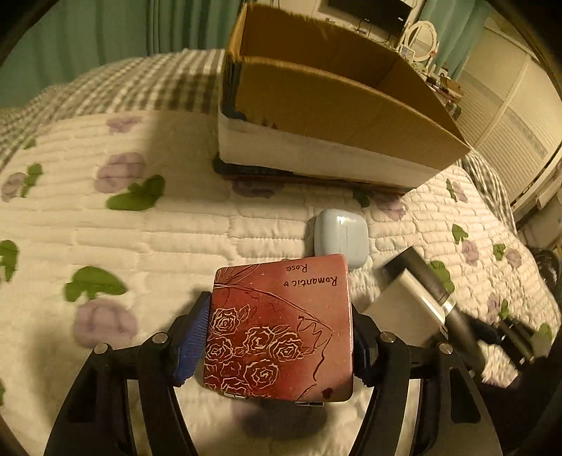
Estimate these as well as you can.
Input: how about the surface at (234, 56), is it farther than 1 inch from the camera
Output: yes
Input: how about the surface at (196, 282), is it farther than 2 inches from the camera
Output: yes
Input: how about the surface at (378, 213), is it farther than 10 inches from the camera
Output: no
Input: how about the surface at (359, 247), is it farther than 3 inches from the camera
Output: yes
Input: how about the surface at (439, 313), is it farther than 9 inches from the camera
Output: no
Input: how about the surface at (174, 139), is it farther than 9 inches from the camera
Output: no
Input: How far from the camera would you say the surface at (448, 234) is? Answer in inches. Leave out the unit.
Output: 7.7
